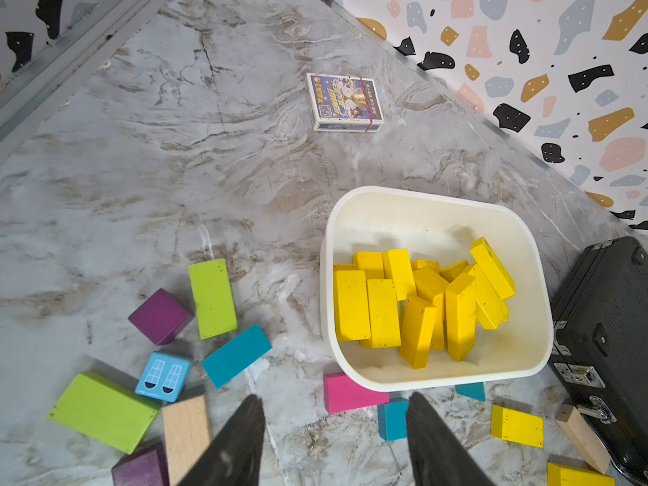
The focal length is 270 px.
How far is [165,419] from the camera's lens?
20.2cm

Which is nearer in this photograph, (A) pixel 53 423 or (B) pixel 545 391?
(A) pixel 53 423

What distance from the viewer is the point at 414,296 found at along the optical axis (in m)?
0.260

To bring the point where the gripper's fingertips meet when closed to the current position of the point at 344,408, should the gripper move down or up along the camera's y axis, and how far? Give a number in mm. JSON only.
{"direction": "down", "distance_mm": 85}

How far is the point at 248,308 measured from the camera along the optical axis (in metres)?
0.251

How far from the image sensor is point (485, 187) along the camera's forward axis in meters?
0.376

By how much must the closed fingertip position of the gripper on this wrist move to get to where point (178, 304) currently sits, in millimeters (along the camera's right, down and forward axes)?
(-115, -10, 118)

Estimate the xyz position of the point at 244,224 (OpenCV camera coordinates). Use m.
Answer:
(-0.077, -0.016, 0.269)

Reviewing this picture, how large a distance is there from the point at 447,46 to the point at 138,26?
0.380 m

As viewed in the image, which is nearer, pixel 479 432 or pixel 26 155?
pixel 26 155

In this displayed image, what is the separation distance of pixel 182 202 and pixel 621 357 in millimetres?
488

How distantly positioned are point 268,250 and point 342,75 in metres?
0.233

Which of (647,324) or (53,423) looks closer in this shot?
(53,423)

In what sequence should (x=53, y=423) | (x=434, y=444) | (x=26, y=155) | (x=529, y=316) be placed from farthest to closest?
(x=529, y=316), (x=26, y=155), (x=53, y=423), (x=434, y=444)

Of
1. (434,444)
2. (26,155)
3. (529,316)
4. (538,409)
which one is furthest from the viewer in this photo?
(538,409)

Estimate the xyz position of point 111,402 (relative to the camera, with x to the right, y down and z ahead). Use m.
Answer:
(-0.149, 0.105, 0.195)

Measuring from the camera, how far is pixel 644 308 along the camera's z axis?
0.320 meters

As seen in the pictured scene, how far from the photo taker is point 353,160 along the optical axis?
323 millimetres

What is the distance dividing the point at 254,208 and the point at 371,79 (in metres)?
0.232

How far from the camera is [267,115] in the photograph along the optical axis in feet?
1.003

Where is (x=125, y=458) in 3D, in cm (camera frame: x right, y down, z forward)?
(-14.2, 14.5, 19.7)

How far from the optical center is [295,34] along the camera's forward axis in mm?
346

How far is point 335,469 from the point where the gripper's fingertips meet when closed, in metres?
0.197

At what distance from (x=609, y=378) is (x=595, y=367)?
0.055 ft

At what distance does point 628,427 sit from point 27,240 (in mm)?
598

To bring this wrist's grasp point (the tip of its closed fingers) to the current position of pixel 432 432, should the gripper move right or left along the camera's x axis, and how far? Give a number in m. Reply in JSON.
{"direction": "right", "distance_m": 0.024}

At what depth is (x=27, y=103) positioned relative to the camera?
0.260 m
